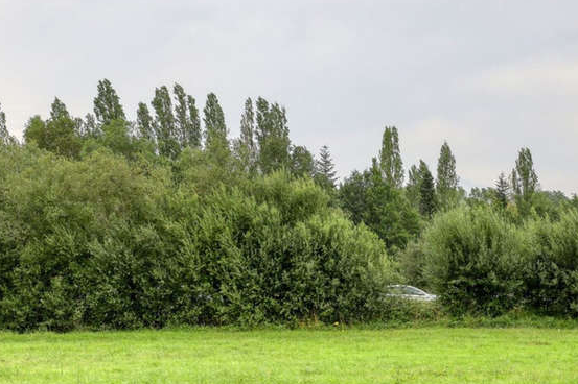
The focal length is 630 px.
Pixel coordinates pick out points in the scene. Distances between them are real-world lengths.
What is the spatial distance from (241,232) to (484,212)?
349 inches

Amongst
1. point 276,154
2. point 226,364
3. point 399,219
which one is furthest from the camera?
point 276,154

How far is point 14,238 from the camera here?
909 inches

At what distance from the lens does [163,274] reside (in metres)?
22.5

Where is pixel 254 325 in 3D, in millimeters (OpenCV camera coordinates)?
(-1147, 4615, 21619)

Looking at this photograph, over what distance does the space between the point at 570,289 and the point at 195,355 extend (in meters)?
13.4

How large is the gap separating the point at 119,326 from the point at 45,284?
287 centimetres

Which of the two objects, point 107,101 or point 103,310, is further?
point 107,101

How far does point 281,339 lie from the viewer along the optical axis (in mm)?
17996

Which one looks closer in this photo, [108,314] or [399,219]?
[108,314]

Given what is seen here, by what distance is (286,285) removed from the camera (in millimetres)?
22127

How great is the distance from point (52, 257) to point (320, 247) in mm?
9220

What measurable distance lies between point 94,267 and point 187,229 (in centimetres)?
338

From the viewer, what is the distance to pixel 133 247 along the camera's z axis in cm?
2309

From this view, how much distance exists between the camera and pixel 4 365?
12.2 metres

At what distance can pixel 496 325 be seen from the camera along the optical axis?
807 inches

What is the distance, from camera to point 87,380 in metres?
9.80

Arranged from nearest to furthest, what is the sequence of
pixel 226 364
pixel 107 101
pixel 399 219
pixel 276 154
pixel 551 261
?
pixel 226 364 → pixel 551 261 → pixel 399 219 → pixel 276 154 → pixel 107 101

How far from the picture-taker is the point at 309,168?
69.8 meters

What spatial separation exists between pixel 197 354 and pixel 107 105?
70786 millimetres

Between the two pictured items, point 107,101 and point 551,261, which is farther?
point 107,101

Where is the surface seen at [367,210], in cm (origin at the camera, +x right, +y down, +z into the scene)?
(682, 164, 5384)

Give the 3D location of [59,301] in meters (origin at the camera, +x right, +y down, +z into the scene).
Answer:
(-7.65, 3.80, 22.31)
